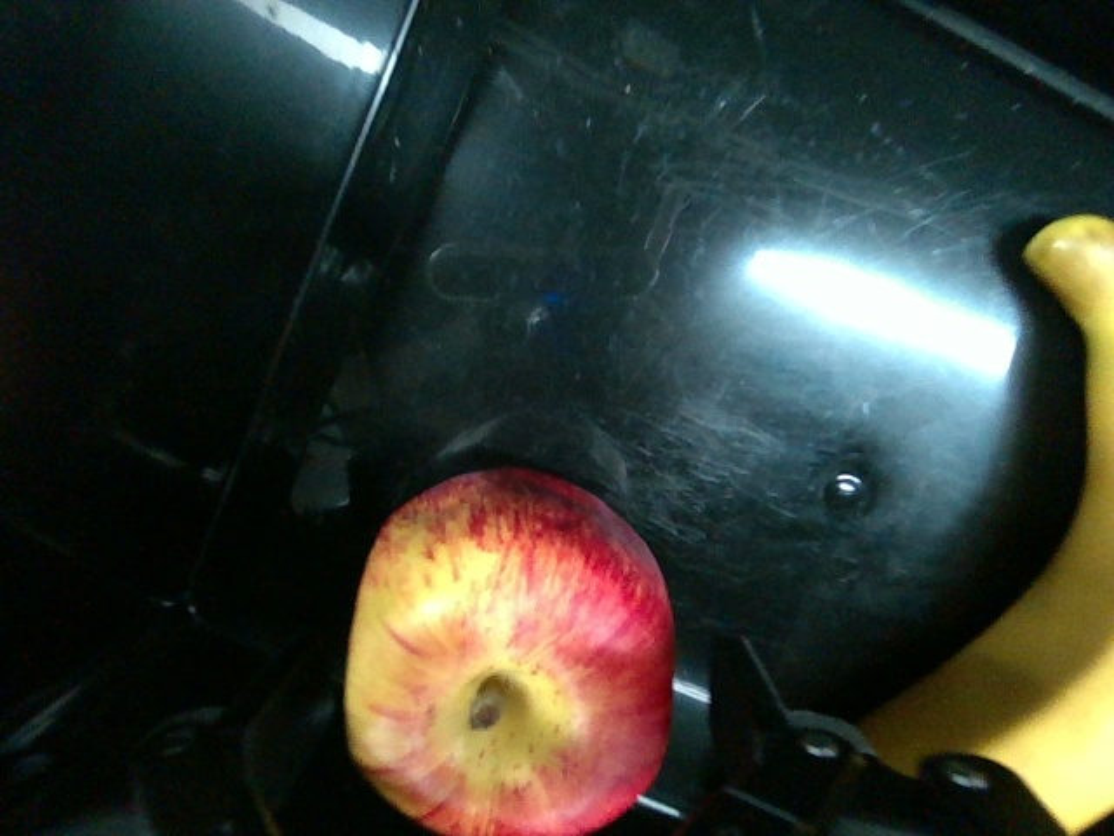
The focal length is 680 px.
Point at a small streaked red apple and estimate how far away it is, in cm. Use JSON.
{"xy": [509, 680], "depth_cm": 12.0}
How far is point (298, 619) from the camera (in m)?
0.187
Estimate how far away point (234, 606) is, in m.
0.187
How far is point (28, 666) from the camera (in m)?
0.158
